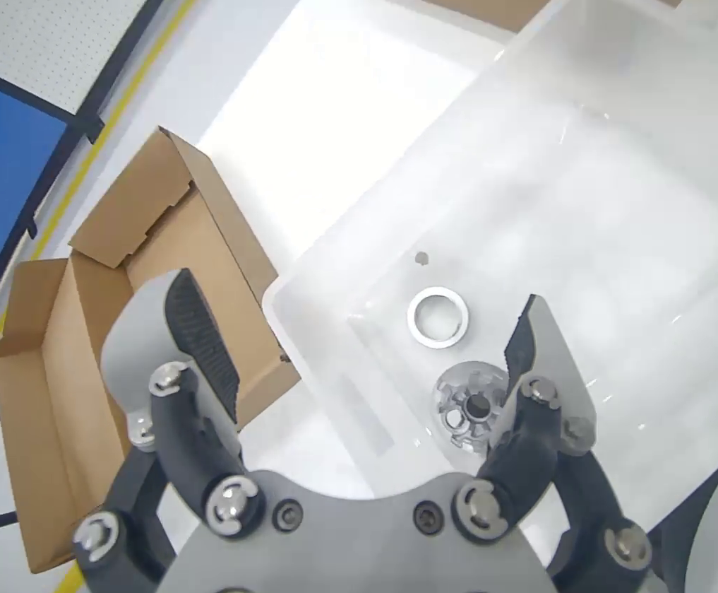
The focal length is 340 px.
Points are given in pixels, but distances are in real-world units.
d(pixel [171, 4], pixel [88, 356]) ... 64.8 in.
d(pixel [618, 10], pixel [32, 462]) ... 27.8 in.
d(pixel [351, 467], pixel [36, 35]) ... 71.0 in.
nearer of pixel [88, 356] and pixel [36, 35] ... Pixel [88, 356].
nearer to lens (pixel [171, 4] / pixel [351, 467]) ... Pixel [351, 467].
